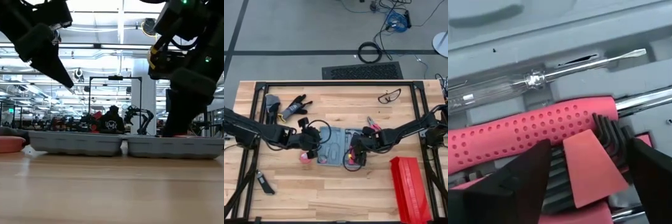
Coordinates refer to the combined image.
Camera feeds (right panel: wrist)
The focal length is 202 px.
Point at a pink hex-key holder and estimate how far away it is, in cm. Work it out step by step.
Position in the image: (591, 163)
Edges: (577, 133), (603, 198)
Apparent size = √((603 - 577)² + (198 - 133)²) = 70 px
True size ≈ 3.3 cm
Depth = focal length × true size / apparent size = 202 × 3.3 / 70 = 9.5 cm
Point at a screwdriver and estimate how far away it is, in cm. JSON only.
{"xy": [531, 78], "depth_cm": 10.9}
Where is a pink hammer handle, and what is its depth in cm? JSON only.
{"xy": [519, 134], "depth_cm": 10.2}
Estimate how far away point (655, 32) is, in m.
0.113
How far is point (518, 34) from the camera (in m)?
0.106
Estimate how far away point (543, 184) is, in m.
0.088
